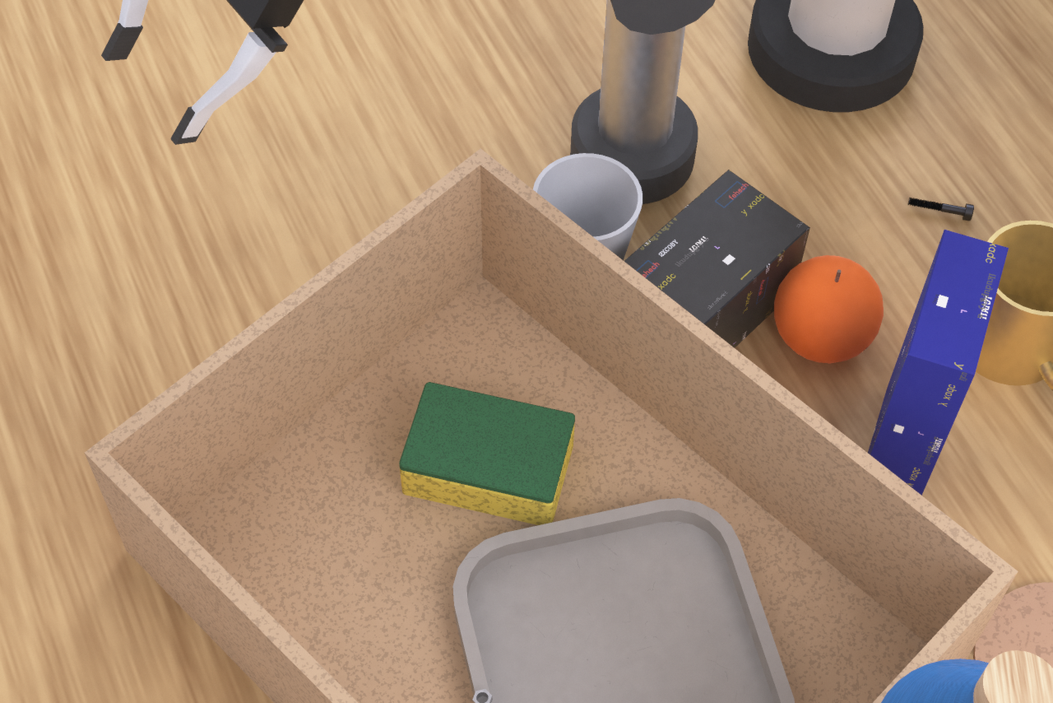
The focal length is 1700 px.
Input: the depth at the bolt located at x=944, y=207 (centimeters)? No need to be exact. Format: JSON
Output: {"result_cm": 115}
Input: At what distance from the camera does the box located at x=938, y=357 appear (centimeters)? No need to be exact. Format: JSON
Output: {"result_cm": 90}
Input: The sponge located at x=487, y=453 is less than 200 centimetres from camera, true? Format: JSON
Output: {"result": true}
